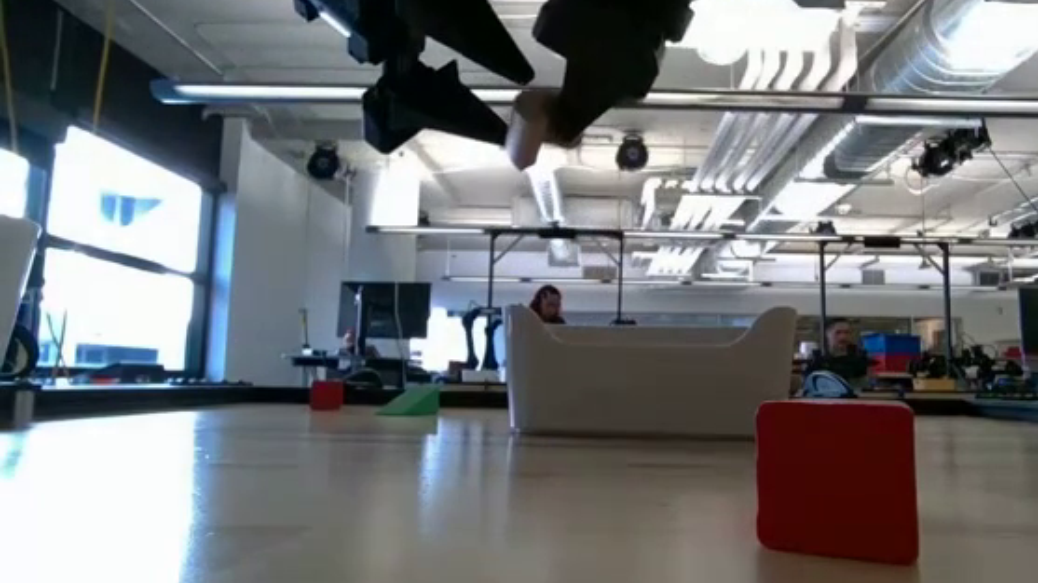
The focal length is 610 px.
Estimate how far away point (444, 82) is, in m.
0.389
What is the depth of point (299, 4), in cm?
36.2
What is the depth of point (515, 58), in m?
0.333
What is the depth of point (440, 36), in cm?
32.3
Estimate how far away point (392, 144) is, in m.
0.425
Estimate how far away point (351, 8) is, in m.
0.338
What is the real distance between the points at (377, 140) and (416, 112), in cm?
5.3
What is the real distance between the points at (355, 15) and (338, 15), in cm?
1.6
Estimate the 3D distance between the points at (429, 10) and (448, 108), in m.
0.072
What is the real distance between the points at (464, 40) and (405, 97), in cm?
7.3
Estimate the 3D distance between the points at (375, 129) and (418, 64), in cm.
5.2
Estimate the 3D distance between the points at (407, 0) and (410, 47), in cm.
6.2
